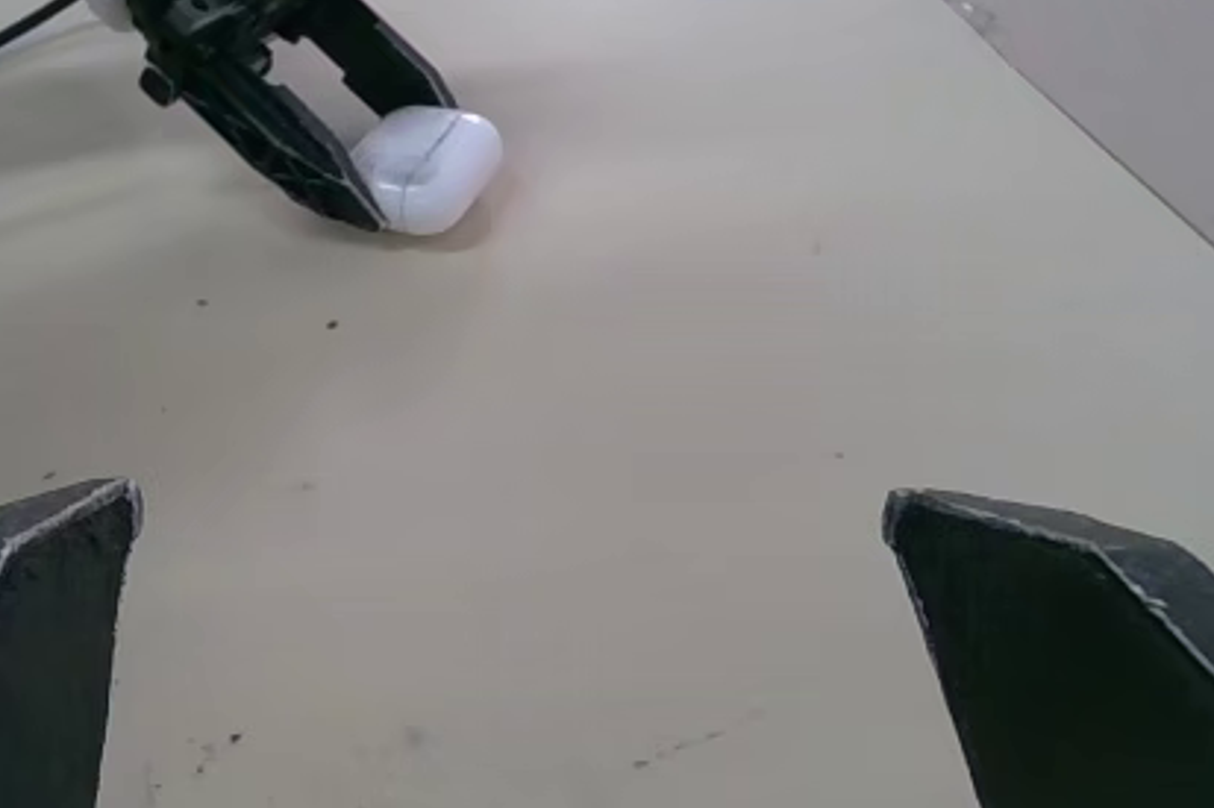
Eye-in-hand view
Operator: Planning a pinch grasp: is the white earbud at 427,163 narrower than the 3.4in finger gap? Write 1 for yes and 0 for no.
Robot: 1
